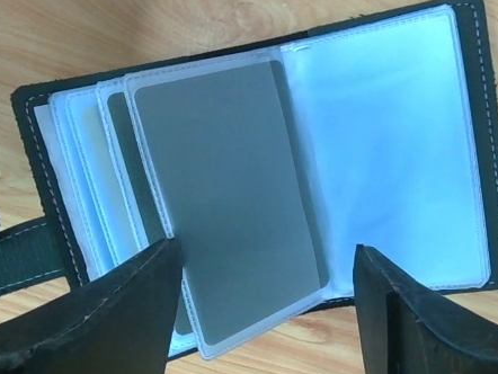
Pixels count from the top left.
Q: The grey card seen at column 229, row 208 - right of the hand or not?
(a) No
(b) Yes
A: a
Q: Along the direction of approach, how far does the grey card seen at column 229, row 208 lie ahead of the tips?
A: 13 millimeters.
